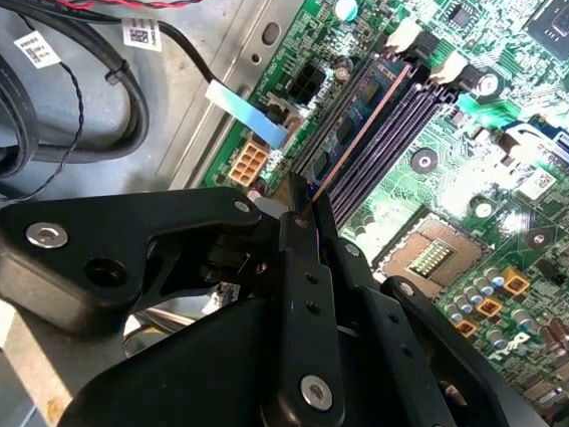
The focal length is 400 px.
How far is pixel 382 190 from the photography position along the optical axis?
18.6 centimetres

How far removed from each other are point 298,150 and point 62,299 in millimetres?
127

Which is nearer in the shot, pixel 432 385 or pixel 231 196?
pixel 432 385

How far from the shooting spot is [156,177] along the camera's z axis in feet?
0.661

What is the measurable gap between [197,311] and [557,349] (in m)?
0.206

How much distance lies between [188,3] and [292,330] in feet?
0.436

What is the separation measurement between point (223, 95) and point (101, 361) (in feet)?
0.369

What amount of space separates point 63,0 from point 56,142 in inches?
2.74

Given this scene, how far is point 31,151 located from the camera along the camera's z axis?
167 mm

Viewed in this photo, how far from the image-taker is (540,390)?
0.246 meters

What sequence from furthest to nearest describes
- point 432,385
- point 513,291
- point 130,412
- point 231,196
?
point 513,291, point 231,196, point 432,385, point 130,412

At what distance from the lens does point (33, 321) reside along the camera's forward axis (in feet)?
0.212

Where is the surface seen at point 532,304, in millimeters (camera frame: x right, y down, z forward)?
(137, 51, 218)

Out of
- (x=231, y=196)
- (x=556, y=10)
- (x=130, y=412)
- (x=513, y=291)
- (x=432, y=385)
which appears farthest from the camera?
(x=513, y=291)

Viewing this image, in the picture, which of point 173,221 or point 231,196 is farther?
point 231,196

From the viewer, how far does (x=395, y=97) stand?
160 millimetres

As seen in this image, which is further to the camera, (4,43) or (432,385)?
(4,43)

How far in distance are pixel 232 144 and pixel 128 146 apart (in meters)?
0.051

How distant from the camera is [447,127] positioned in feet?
0.559

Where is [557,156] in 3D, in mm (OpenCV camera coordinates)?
(122, -26, 175)

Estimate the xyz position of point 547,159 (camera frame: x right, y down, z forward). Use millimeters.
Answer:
(118, -24, 176)

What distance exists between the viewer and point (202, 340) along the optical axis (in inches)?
2.80

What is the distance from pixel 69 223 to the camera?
74 millimetres
